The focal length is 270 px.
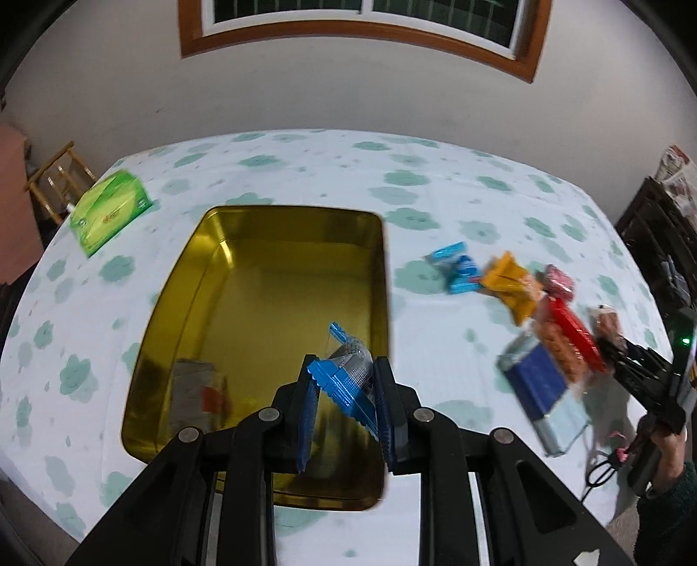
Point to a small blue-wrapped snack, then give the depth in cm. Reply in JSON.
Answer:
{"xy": [342, 372], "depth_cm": 10.5}

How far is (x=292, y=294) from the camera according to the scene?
24.5 cm

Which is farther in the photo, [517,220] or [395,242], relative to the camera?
[517,220]

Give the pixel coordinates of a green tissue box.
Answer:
(109,212)

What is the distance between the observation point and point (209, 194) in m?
0.33

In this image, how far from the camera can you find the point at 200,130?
3.079ft

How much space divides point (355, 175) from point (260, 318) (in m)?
0.26

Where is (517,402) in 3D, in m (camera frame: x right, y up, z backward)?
(0.155, -0.097, -0.194)

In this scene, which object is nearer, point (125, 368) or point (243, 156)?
point (125, 368)

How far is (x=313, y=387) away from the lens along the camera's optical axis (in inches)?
4.01

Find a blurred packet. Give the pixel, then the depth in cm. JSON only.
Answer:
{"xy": [195, 392], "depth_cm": 15.8}

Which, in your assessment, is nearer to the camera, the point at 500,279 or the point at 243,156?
the point at 500,279

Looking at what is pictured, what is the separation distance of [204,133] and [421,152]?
1.07 metres

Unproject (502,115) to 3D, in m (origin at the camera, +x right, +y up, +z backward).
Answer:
(0.728, 0.848, -0.892)

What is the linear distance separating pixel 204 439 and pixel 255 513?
3.5cm

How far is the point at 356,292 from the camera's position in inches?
9.86

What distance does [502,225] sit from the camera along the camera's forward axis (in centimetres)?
33.2

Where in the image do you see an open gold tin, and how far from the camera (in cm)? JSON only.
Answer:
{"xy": [269, 279], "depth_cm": 25.2}

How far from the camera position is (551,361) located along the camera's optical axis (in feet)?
0.66

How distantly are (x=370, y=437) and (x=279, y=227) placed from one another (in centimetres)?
20.8

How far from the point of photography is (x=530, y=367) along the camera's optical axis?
196mm
